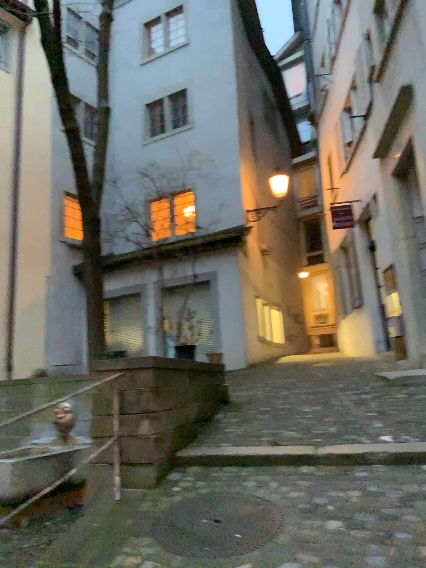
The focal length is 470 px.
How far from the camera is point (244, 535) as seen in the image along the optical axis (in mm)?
2436

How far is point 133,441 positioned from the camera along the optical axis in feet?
11.2

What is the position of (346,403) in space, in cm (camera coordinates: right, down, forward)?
(132, 124, 464)

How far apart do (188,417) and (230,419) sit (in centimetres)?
72

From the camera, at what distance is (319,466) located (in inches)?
127

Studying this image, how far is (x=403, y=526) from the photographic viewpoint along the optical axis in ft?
7.90

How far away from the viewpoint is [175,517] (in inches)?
106

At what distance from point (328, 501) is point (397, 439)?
0.99m

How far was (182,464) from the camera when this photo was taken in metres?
3.47

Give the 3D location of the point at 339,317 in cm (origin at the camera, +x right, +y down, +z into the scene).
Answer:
(96, 30, 354)

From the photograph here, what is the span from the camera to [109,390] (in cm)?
337

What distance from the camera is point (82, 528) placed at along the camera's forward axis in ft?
8.75

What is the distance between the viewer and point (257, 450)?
3.46 metres

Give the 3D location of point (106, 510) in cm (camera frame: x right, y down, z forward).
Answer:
(-64, 140, 285)
